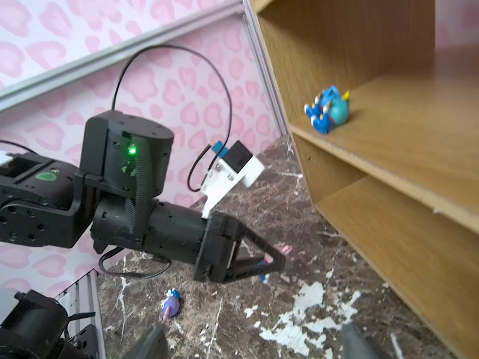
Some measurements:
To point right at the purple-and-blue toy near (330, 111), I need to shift 0.09 m right and 0.05 m up.
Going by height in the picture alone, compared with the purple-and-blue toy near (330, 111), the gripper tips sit lower.
